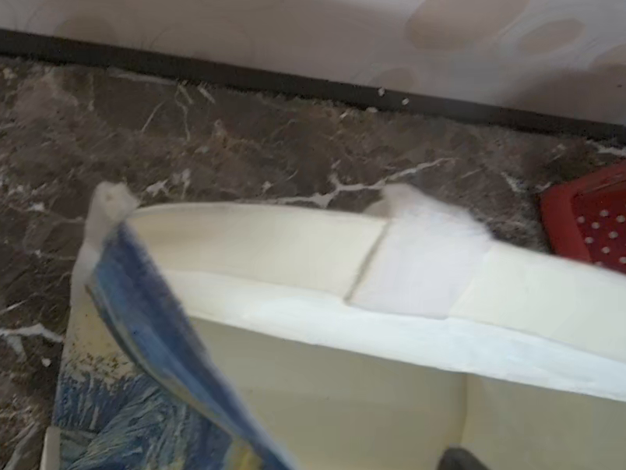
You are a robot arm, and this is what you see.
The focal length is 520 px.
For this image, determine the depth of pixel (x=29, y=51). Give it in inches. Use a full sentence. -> The distance from the camera to pixel (x=29, y=51) is 15.4 inches.
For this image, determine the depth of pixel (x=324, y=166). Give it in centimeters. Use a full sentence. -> The z-distance from the camera to pixel (x=324, y=166) is 51.5 centimeters.
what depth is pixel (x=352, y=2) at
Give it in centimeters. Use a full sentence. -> The distance between the lens and pixel (x=352, y=2) is 46.5 centimeters.
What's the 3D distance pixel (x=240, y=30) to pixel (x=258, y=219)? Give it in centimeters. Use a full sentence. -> The real-world distance between pixel (x=240, y=30) and pixel (x=258, y=219) is approximately 37.5 centimeters.
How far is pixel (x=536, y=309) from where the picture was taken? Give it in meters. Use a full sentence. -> Along the camera's viewing axis, pixel (x=536, y=309) is 0.190 meters out.
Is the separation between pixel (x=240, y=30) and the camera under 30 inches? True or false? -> true
